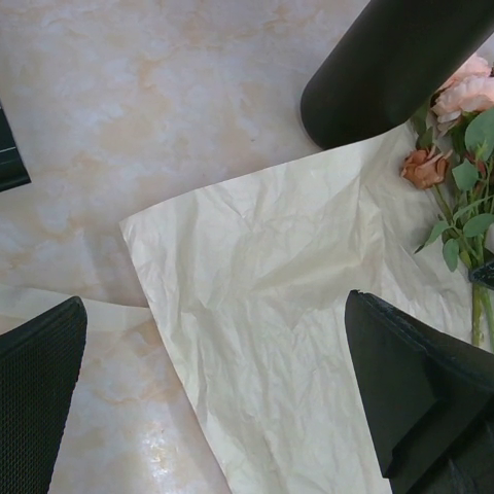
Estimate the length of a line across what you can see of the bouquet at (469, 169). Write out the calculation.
True size ≈ 20.7 cm
Edges: (451, 269), (489, 64)
Apparent size = √((489 - 451)² + (269 - 64)²) = 208 px
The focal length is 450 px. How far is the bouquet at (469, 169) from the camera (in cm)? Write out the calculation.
Depth = focal length × true size / apparent size = 450 × 20.7 / 208 = 44.8 cm
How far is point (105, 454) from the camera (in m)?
0.337
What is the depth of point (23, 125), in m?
0.390
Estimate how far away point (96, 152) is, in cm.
39.8
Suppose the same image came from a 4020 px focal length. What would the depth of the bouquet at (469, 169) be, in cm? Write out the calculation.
Depth = focal length × true size / apparent size = 4020 × 20.7 / 208 = 400.1 cm
